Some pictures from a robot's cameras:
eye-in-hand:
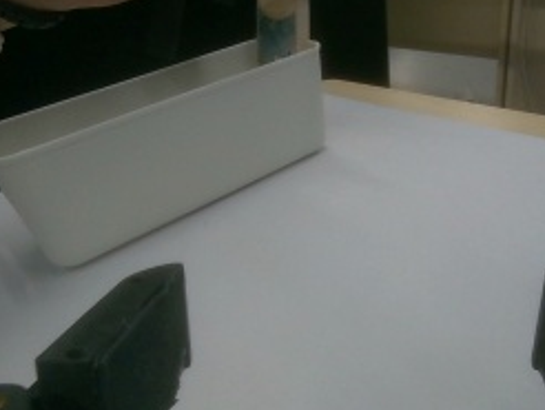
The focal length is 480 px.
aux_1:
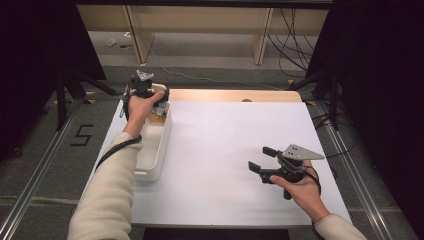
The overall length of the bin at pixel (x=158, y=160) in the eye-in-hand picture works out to 10.1 inches.
